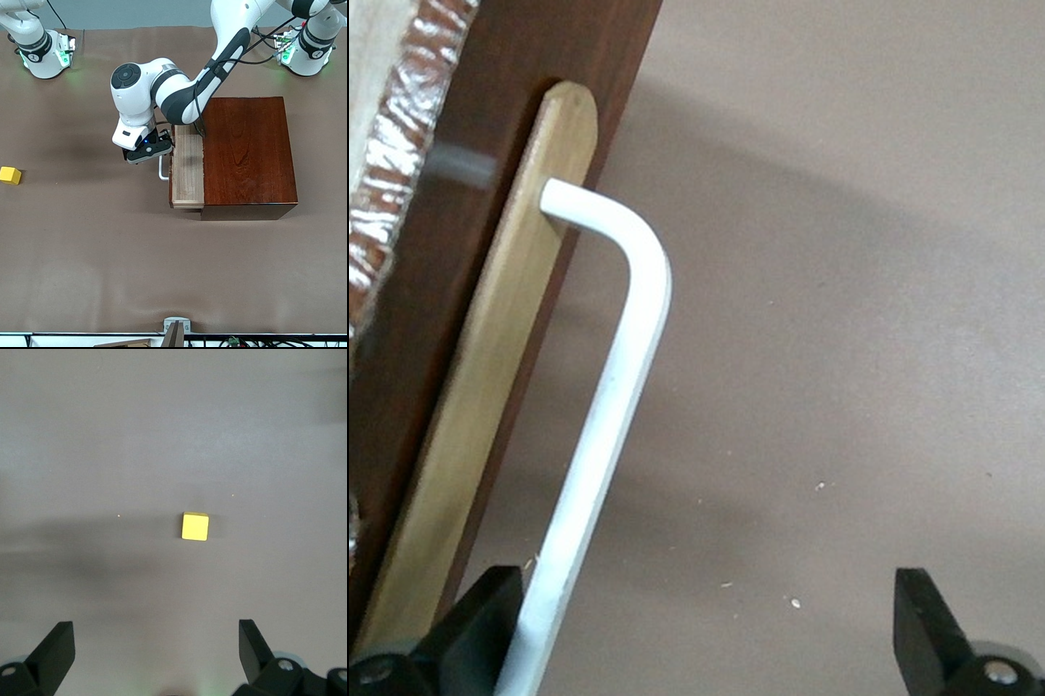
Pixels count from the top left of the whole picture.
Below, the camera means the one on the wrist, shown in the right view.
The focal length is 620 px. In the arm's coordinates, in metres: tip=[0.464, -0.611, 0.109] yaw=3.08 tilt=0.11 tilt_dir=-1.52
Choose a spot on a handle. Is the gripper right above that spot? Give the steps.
Handle: pixel (611, 392)
Going straight down, the gripper lands at: (731, 511)
Error right in the image ≈ -0.016 m
Error up in the image ≈ 0.056 m
Image right, in the arm's axes = (cos(yaw), sin(yaw)) = (cos(3.08), sin(3.08)) = (-0.998, 0.062)
Image up, in the arm's axes = (-sin(yaw), cos(yaw)) = (-0.062, -0.998)
Move = error right · image right + error up · image up = -0.016 · (-0.998, 0.062) + 0.056 · (-0.062, -0.998) = (0.012, -0.057) m
New position = tip + move = (0.464, -0.611) + (0.012, -0.057) = (0.476, -0.668) m
Length of the move = √(0.012² + (-0.057)²) = 0.058 m
Lined up (within 0.02 m)? 0.058 ≥ 0.02, so no
